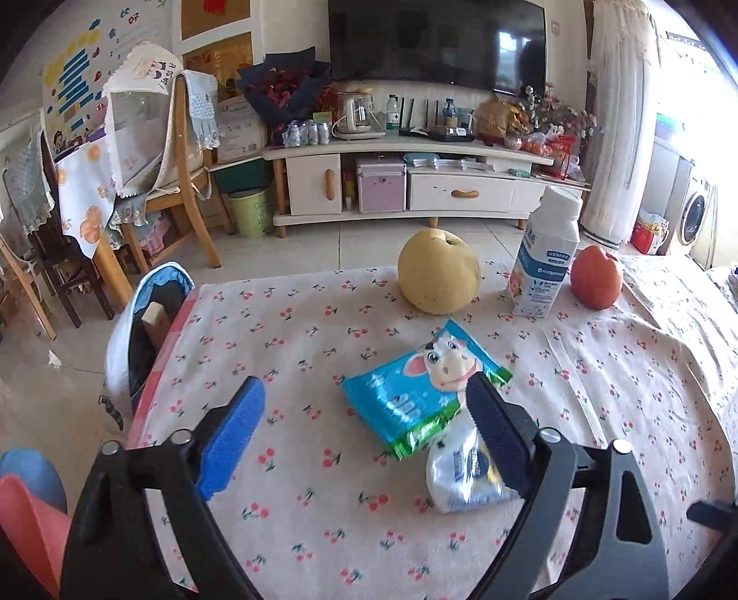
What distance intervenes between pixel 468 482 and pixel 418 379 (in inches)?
3.26

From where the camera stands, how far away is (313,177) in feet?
3.814

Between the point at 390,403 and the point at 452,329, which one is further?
the point at 452,329

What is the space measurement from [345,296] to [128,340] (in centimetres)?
27.7

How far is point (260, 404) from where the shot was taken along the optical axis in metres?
0.101

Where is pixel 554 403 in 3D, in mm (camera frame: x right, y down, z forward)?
(161, 86, 188)

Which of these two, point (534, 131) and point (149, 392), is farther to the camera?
point (534, 131)

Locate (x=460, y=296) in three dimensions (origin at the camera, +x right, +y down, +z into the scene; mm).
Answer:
(87, -5, 248)

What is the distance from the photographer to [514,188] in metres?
1.220

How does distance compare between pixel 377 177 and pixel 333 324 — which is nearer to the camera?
pixel 333 324

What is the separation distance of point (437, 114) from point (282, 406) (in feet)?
5.190

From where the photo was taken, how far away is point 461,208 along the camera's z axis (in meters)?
1.284

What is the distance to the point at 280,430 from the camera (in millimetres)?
187

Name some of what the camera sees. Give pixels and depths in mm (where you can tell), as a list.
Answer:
- yellow pear (438, 273): 239 mm
- pink bucket (28, 517)
- red apple (595, 277): 251 mm
- white bottle (547, 259): 222 mm
- blue cow-print wrapper (415, 388): 191 mm
- white crumpled packet (461, 480): 138 mm

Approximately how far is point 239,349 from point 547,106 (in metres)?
1.869

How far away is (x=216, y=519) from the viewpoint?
12.9 cm

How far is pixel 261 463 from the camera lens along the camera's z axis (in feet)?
0.544

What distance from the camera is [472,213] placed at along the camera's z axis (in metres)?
1.305
